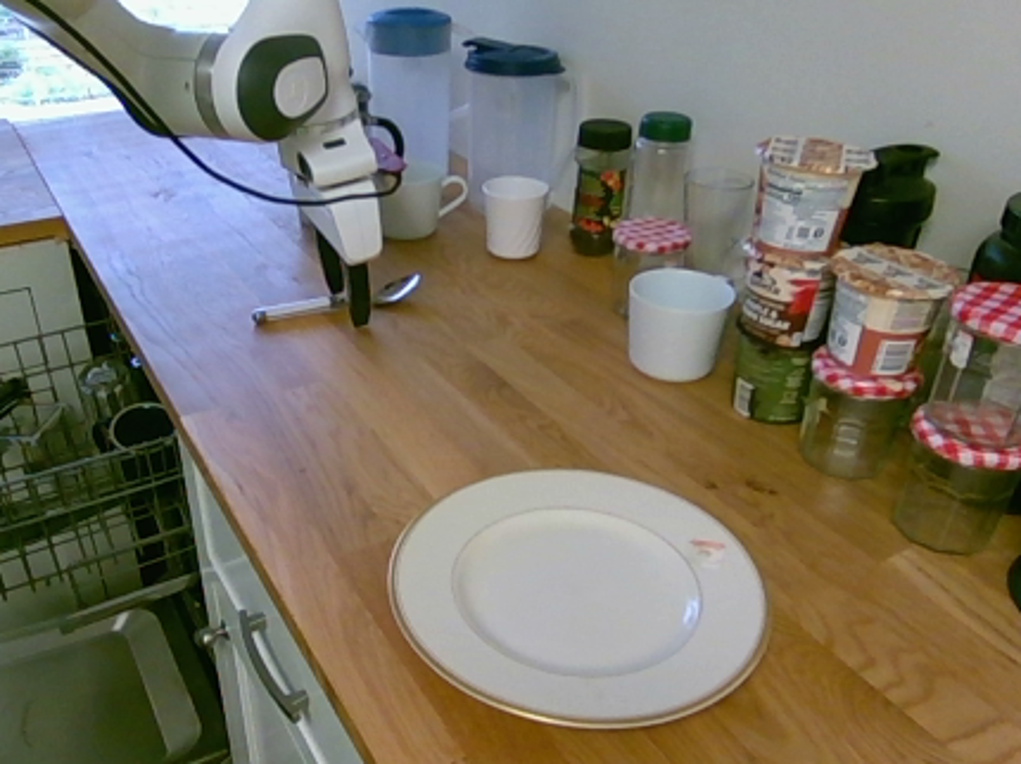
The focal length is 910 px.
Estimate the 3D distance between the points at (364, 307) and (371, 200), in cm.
13.9
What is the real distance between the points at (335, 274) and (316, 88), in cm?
26.7
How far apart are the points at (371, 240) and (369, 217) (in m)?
0.023
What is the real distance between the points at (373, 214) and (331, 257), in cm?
16.9
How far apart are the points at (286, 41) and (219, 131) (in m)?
0.095
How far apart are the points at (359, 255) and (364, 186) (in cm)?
6.5
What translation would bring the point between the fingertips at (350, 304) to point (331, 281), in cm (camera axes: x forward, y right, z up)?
2.0, -2.3, 3.0
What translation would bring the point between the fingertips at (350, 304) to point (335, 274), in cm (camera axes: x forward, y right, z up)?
1.7, -1.8, 3.8
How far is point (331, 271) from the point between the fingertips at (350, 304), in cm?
4.8
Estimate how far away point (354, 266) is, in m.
0.929
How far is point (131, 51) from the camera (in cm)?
78.0
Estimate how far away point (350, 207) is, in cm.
85.7
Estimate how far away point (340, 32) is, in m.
0.833
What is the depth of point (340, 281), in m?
1.045
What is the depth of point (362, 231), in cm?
86.9
